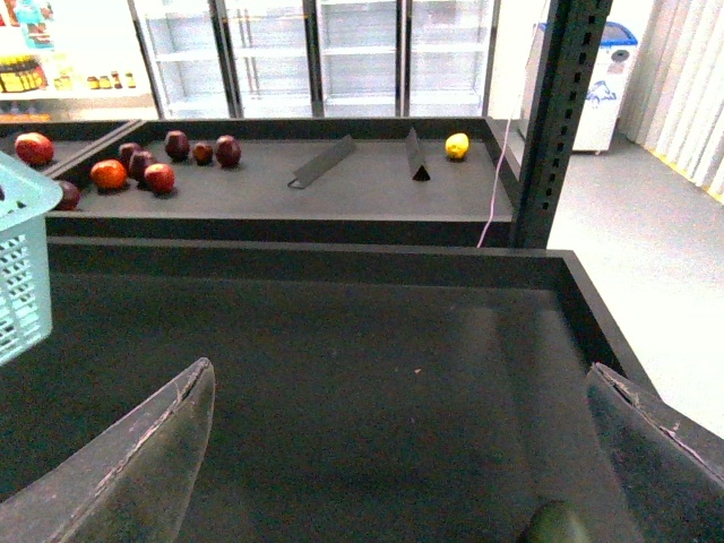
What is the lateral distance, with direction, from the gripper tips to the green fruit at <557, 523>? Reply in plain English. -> Approximately 174 millimetres right.
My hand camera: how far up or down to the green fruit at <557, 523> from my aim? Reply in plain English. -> Around 340 millimetres down, I think.
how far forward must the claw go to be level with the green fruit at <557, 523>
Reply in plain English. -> Roughly 171 millimetres ahead of the tips.
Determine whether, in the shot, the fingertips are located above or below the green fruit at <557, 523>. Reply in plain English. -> The fingertips appear above the green fruit at <557, 523> in the shot.
